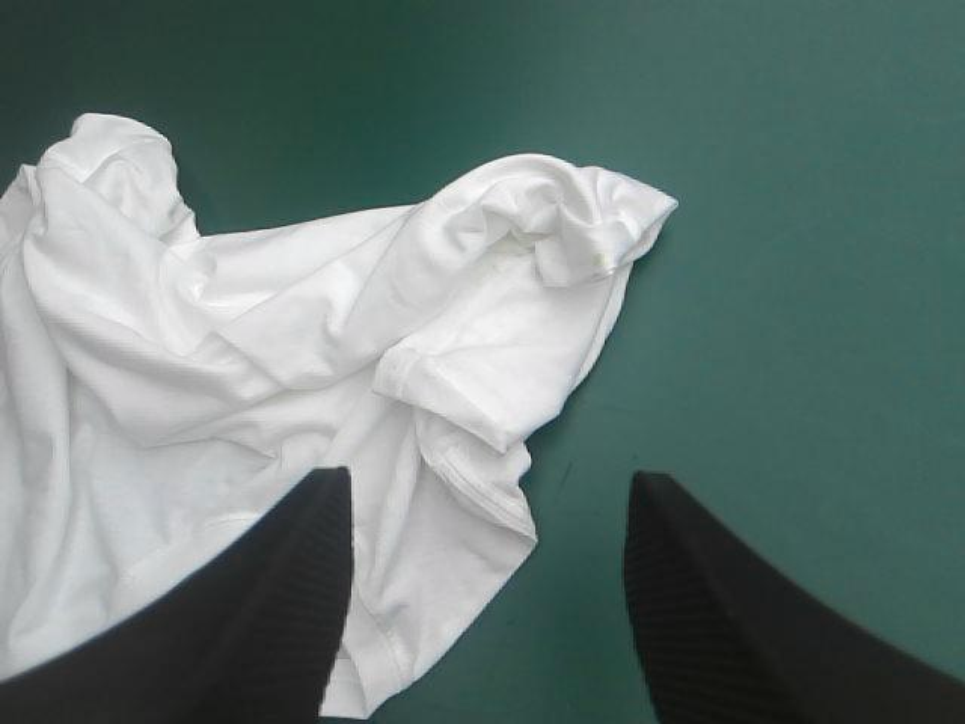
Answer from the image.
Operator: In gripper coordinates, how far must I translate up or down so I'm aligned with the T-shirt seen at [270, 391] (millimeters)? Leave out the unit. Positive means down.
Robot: 115
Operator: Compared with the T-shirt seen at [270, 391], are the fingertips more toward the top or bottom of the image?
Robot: bottom
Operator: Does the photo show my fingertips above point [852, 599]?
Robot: yes
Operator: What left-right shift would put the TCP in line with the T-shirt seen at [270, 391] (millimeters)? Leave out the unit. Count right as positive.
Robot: -125
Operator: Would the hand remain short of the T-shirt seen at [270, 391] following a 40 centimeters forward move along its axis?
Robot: no
